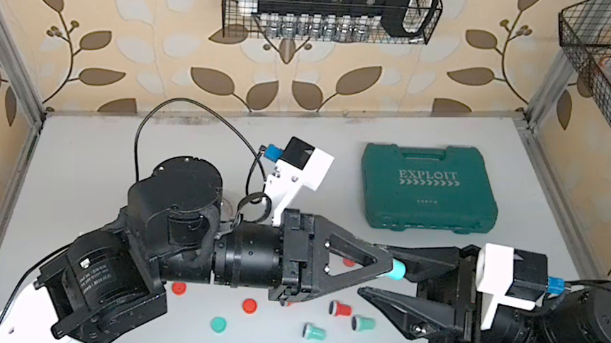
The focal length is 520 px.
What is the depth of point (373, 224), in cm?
101.4
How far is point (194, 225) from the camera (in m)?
0.391
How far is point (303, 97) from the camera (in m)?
1.228
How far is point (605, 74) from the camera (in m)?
0.756
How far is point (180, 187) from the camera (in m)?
0.392
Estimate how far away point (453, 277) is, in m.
0.475
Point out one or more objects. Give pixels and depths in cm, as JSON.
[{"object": "green tool case", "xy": [450, 188], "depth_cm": 103.8}]
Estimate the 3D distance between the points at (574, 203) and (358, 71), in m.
0.545
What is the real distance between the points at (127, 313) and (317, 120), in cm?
89.1
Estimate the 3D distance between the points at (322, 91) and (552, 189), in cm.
54.1
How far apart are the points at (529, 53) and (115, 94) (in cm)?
92.9
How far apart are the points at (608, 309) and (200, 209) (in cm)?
33.9
